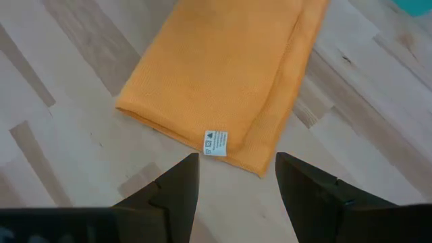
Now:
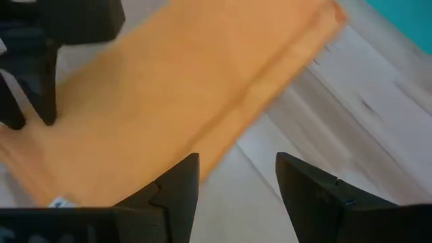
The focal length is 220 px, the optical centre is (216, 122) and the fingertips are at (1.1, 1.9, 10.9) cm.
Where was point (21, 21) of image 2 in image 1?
out of view
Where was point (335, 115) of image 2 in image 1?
[318, 70]
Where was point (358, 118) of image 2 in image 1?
[339, 71]
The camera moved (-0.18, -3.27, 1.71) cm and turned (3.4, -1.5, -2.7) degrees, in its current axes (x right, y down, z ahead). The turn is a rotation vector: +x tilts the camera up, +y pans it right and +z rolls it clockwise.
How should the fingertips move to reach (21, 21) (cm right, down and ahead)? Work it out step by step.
In image 1: out of view, so can't triangulate
Estimated depth ≈ 15.2 cm
Right of the camera ≈ -13.6 cm
Down from the camera ≈ -7.1 cm
Offset = (right, down, depth) − fingertips = (-13.6, -7.1, 15.2) − (1.1, 1.9, 10.9) = (-14.7, -9.0, 4.3) cm
Between the fingers? no
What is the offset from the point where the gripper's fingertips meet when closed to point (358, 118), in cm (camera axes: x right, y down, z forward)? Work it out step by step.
In image 1: (339, 71)
Lens distortion: small
Without the rotation = (339, 71) rotated by (-3.4, 1.5, 2.7) degrees = (347, 90)
Disparity in y = 90 − 118 = -28 px
Pixels from centre = 90 − 122 = -32 px
Depth = (focal length × move down − pixels from centre × move ahead) ÷ disparity = (220 × (-3.27) − (-32) × 1.71) ÷ (-28) = (-719.4 − (-54.72)) ÷ (-28) = -664.68 ÷ (-28) = 23.7 cm
Right of the camera ≈ 15.5 cm
Down from the camera ≈ -0.4 cm
Offset = (right, down, depth) − fingertips = (15.5, -0.4, 23.7) − (1.1, 1.9, 10.9) = (14.4, -2.3, 12.8) cm
Between the fingers? no
